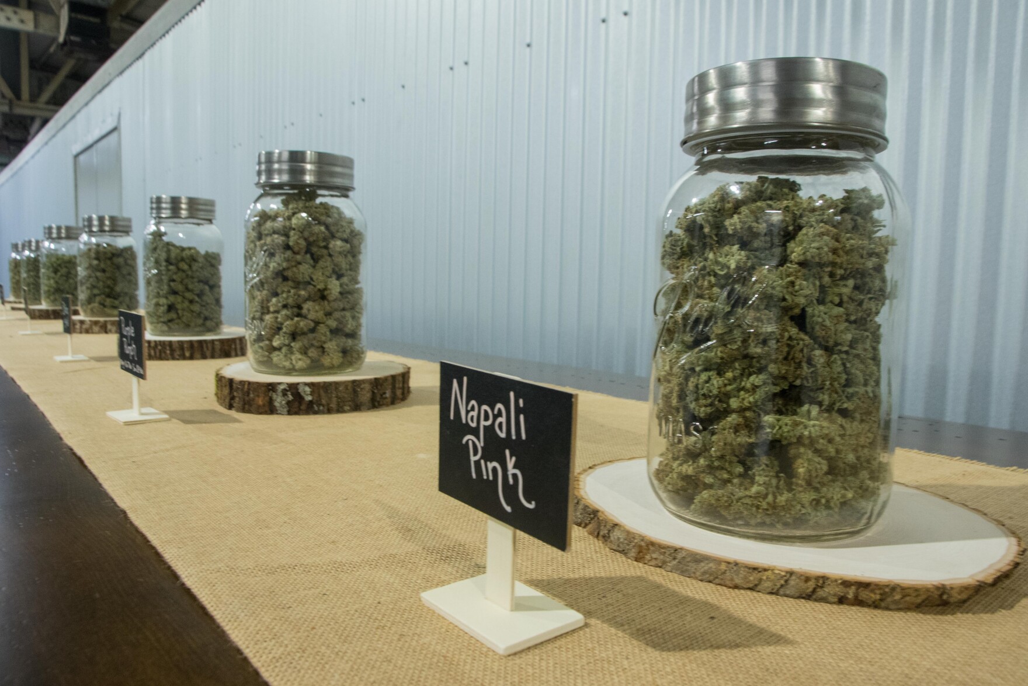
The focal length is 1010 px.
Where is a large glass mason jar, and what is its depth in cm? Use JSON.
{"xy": [779, 304], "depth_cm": 55.1}
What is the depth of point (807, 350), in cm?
54.9
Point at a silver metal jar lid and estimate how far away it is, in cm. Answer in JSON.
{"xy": [784, 101], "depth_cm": 54.0}
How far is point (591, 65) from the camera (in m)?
1.433
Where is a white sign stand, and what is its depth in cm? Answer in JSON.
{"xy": [502, 602], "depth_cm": 52.7}
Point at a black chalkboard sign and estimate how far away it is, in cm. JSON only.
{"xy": [509, 450], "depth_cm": 51.4}
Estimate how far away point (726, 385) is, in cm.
56.1
